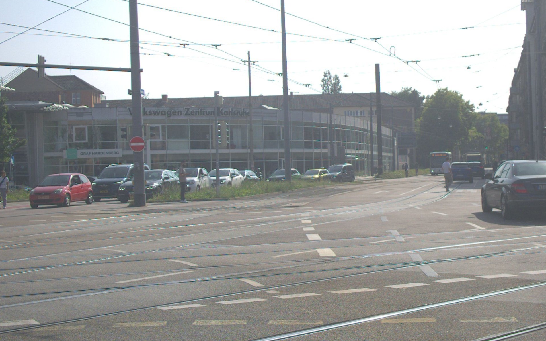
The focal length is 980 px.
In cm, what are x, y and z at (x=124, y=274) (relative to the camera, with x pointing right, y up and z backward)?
(-208, -145, -1371)

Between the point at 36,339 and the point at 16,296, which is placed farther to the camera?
the point at 16,296

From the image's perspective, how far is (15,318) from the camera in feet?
32.2

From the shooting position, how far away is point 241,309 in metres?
10.0

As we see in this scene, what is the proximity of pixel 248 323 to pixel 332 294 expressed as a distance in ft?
7.04

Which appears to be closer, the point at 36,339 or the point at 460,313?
the point at 36,339

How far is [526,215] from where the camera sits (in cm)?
2305

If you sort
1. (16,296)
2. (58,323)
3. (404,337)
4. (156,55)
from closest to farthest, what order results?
(404,337) < (58,323) < (16,296) < (156,55)

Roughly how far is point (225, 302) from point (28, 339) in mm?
2586

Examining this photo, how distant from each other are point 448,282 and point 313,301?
2.14 meters

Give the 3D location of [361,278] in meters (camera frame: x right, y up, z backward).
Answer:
(1.14, -1.38, -12.67)

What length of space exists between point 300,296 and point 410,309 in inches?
64.7

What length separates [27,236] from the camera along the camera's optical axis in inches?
909

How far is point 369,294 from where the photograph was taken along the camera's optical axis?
11.0m

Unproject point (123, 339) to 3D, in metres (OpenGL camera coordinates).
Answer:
(-1.27, -1.43, -8.36)

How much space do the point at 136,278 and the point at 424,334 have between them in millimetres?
5775

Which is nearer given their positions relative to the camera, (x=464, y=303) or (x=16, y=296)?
(x=464, y=303)

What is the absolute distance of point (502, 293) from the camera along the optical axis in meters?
11.0

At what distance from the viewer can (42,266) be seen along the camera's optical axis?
1534 centimetres

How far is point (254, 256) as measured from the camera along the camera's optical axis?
16.2 m

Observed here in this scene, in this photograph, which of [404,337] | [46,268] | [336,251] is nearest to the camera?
[404,337]

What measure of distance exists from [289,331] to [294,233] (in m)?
13.1

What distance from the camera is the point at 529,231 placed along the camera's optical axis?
66.7 feet
